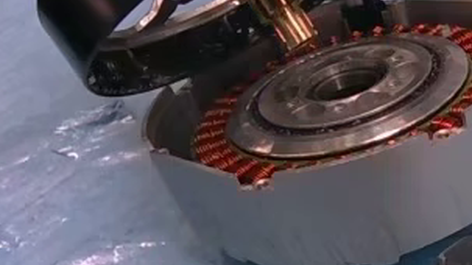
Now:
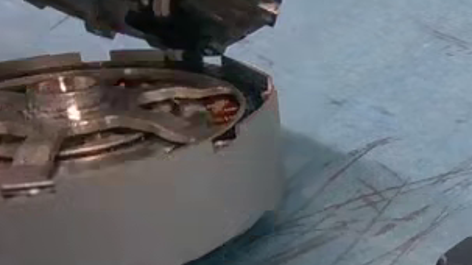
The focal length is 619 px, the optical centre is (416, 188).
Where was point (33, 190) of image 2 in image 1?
moved
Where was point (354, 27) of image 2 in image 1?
out of view
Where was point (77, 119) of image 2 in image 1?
moved
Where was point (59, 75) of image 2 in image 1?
moved
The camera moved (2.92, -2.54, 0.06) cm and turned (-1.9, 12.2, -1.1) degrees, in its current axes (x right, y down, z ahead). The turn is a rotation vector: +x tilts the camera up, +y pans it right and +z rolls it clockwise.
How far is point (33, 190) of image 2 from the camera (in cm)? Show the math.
Match in image 1: it moved, so can't triangulate
Depth by eye ≈ 11.1 cm
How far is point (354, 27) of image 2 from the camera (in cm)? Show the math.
Match in image 1: out of view, so can't triangulate
Depth by eye ≈ 23.3 cm
